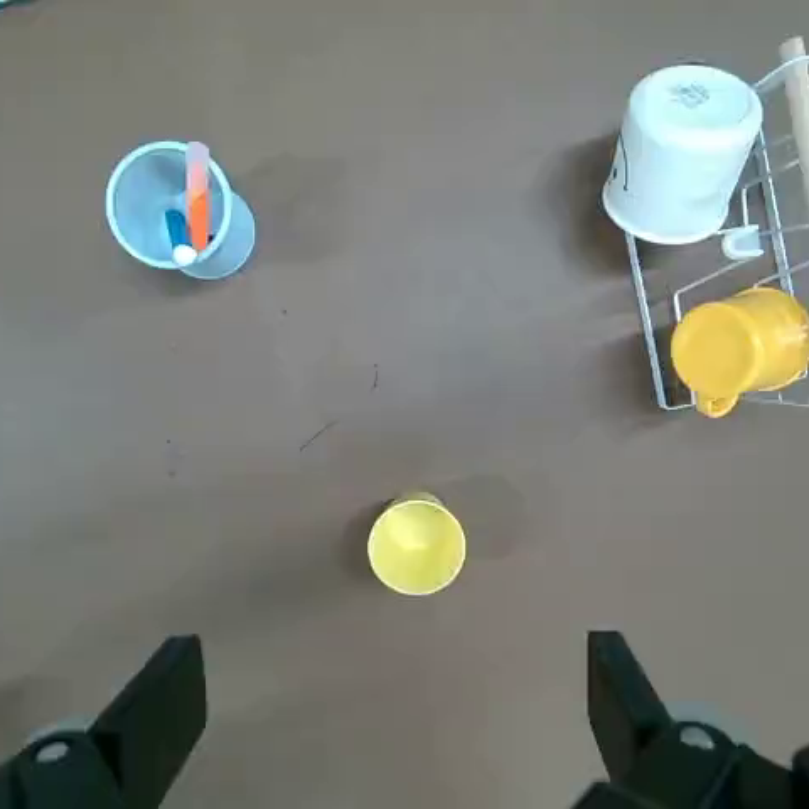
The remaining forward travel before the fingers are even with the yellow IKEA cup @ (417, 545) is 41.9 cm.
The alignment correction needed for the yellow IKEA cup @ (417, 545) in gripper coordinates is 1.1 cm to the left and 11.8 cm down.
